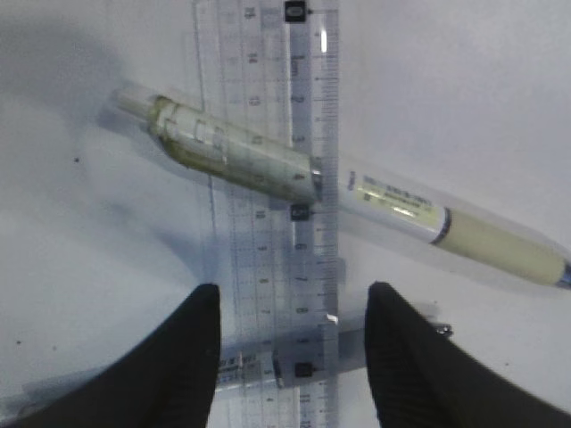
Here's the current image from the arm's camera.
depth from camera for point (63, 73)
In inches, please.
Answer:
I'd estimate 4.5 in.
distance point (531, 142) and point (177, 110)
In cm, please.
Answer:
It comes to 9.8 cm.
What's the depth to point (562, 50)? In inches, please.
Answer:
Somewhere near 4.6 in.
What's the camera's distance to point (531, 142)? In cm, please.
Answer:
That's 12.4 cm.
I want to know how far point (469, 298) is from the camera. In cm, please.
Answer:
Its depth is about 13.9 cm.
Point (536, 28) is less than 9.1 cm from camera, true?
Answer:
No
